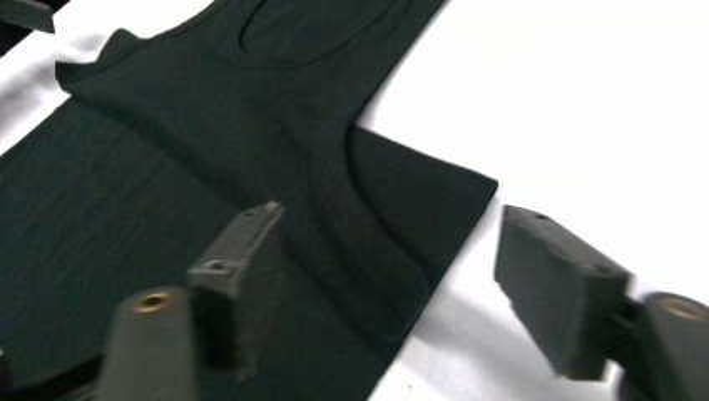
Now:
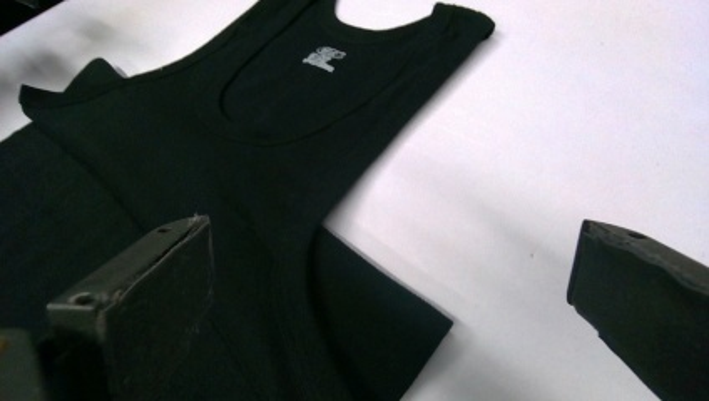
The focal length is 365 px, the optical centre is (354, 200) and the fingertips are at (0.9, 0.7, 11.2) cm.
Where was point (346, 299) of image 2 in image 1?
[387, 178]
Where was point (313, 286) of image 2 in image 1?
[353, 173]
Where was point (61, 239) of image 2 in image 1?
[112, 186]
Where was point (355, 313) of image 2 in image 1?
[397, 189]
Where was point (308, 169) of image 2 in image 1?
[334, 79]
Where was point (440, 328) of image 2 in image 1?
[486, 189]
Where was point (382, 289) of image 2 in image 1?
[421, 164]
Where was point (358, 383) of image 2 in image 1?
[409, 248]
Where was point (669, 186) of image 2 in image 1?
out of view
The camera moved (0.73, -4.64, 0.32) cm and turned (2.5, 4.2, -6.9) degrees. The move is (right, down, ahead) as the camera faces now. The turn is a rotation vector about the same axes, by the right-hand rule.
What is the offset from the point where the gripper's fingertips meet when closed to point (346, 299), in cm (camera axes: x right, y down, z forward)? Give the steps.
In image 1: (387, 178)
Lens distortion: small
Corrected for the turn = (387, 178) rotated by (-2.5, -4.2, 6.9) degrees = (362, 196)
Disparity in y = 196 − 299 = -103 px
Pixels from centre = 196 − 200 = -4 px
Depth = (focal length × move down − pixels from centre × move ahead) ÷ disparity = (365 × (-4.64) − (-4) × 0.32) ÷ (-103) = (-1693.6 − (-1.28)) ÷ (-103) = -1692.32 ÷ (-103) = 16.4 cm
Right of the camera = (x − centre x) × depth ÷ focal length = (346 − 354) × 16.4 ÷ 365 = -0.4 cm
Down from the camera = (y − centre y) × depth ÷ focal length = (299 − 200) × 16.4 ÷ 365 = 4.4 cm
From the fingertips = (right, down, depth) − fingertips = (-0.4, 4.4, 16.4) − (0.9, 0.7, 11.2) = (-1.3, 3.7, 5.2) cm
Between the fingers? no
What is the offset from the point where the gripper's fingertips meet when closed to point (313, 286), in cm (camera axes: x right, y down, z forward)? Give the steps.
In image 1: (353, 173)
Lens distortion: small
Corrected for the turn = (353, 173) rotated by (-2.5, -4.2, 6.9) degrees = (329, 187)
Disparity in y = 187 − 286 = -99 px
Pixels from centre = 187 − 200 = -13 px
Depth = (focal length × move down − pixels from centre × move ahead) ÷ disparity = (365 × (-4.64) − (-13) × 0.32) ÷ (-99) = (-1693.6 − (-4.16)) ÷ (-99) = -1689.44 ÷ (-99) = 17.1 cm
Right of the camera = (x − centre x) × depth ÷ focal length = (313 − 354) × 17.1 ÷ 365 = -1.9 cm
Down from the camera = (y − centre y) × depth ÷ focal length = (286 − 200) × 17.1 ÷ 365 = 4.0 cm
From the fingertips = (right, down, depth) − fingertips = (-1.9, 4.0, 17.1) − (0.9, 0.7, 11.2) = (-2.8, 3.3, 5.9) cm
Between the fingers? no
